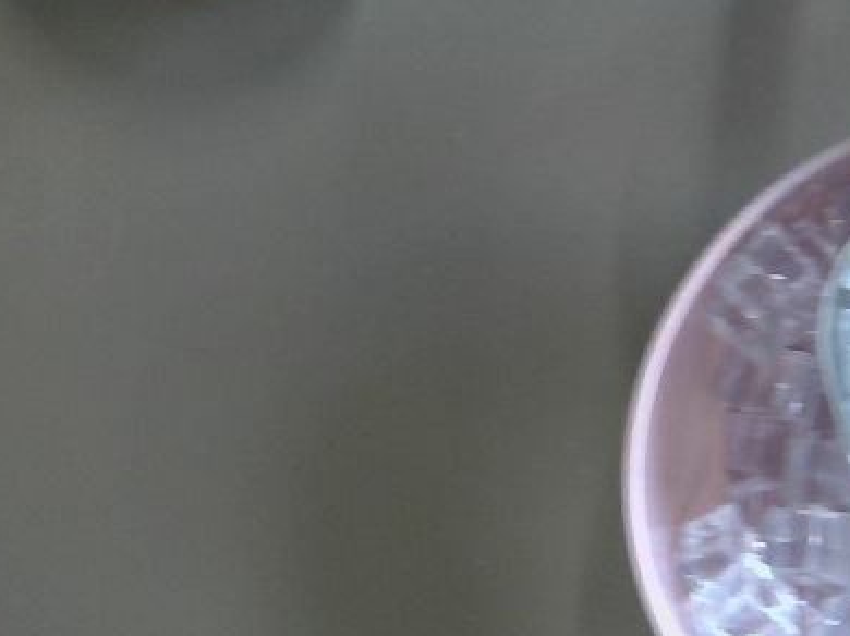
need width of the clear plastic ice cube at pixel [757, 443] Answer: Roughly 0.021 m
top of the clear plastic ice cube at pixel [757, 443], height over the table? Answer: Roughly 0.033 m
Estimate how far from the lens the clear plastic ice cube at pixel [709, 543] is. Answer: Roughly 0.316 m
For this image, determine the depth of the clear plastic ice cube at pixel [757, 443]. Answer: Roughly 0.342 m
